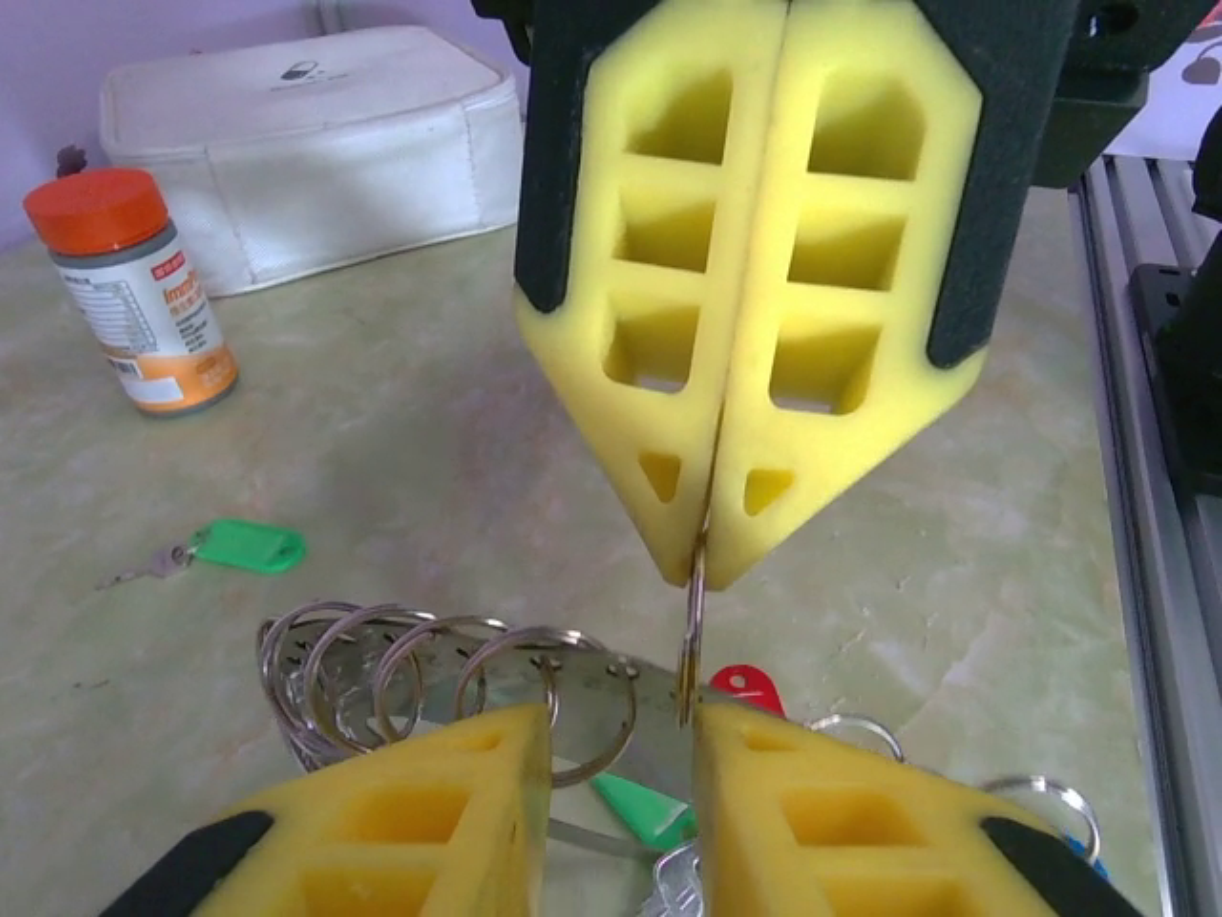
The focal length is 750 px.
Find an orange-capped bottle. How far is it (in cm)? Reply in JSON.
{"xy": [138, 287], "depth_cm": 33.2}
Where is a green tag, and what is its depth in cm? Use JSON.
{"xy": [245, 547], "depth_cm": 30.4}
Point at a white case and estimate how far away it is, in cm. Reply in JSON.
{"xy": [306, 119], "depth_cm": 45.0}
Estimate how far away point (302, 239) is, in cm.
47.2
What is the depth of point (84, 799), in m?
0.23
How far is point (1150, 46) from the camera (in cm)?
9.8
